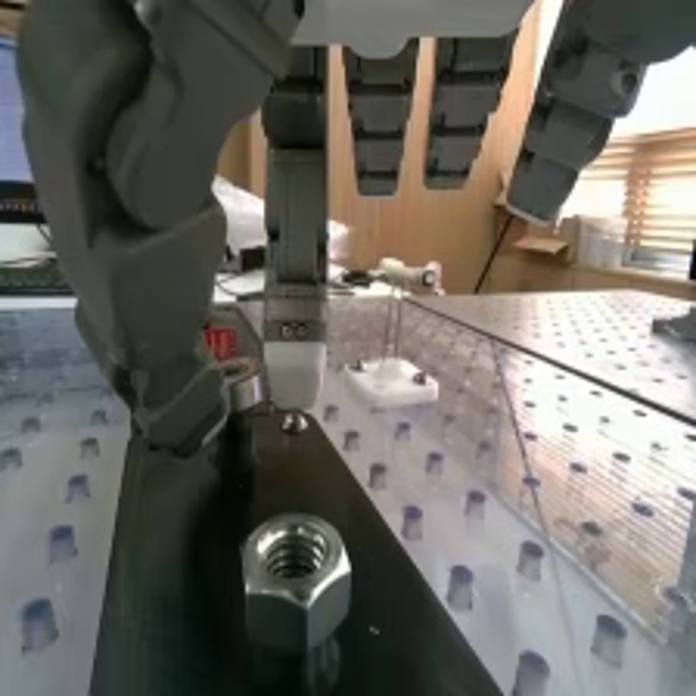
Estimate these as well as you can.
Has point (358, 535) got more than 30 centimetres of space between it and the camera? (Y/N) N.
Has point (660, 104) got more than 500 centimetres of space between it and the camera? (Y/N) N.
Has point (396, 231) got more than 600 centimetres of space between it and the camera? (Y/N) N.
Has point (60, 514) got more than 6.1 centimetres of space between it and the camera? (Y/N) Y.
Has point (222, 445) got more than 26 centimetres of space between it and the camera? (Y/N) N.
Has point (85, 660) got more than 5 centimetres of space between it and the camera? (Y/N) Y.
